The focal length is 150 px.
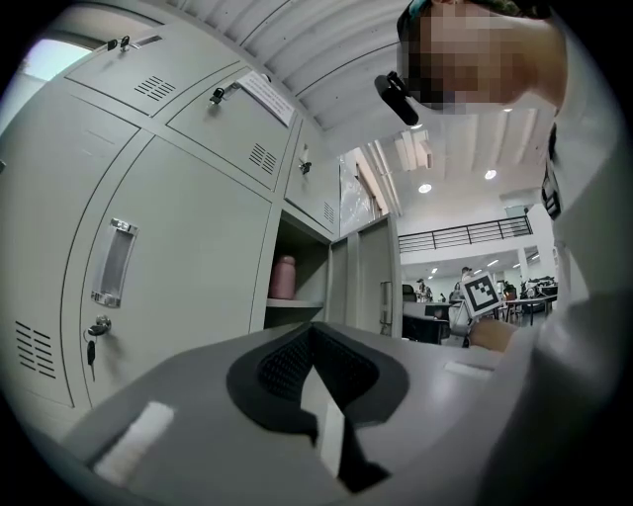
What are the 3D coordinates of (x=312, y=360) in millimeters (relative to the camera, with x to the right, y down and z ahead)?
(-1, 83, 98)

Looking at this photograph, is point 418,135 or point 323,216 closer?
point 323,216

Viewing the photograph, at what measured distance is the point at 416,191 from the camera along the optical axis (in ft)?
16.883

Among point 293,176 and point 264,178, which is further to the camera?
point 293,176

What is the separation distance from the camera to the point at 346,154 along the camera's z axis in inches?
92.17

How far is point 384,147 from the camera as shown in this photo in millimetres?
3761

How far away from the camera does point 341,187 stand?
2.229 feet

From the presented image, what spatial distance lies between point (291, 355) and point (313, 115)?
1931 millimetres

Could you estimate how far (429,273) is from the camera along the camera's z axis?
511.2cm

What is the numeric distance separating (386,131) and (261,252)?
1.659m

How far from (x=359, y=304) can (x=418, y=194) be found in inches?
279.12

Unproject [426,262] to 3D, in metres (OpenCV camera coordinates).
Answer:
(4.346, 0.466, 4.919)

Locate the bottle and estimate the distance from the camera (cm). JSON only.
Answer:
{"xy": [283, 277], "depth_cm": 44.0}

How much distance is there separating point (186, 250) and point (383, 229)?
0.394 metres

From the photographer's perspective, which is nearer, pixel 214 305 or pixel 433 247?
pixel 214 305

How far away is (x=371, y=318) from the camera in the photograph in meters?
0.328

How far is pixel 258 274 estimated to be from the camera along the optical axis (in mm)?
276

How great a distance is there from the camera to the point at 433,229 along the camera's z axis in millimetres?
4980
